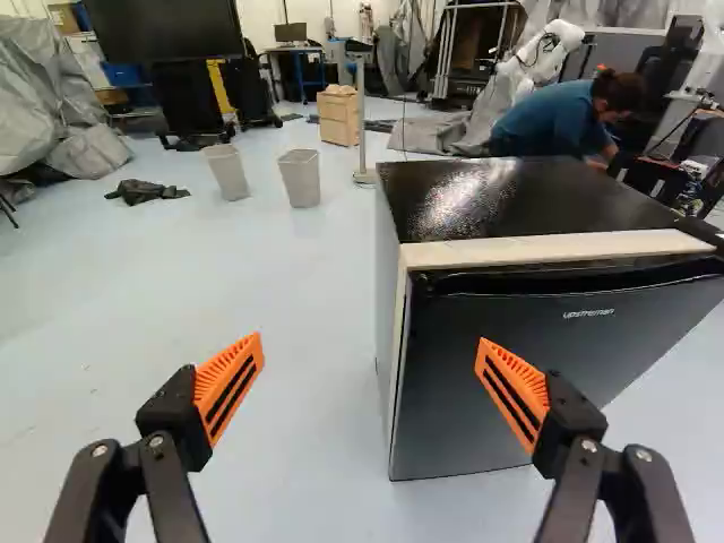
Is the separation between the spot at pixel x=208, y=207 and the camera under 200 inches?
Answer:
Yes
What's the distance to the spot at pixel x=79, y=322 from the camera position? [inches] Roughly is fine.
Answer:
50
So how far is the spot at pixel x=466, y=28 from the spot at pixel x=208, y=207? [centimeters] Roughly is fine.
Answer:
475
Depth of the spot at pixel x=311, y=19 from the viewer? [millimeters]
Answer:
5513
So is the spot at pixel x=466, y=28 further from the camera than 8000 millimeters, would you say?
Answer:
No
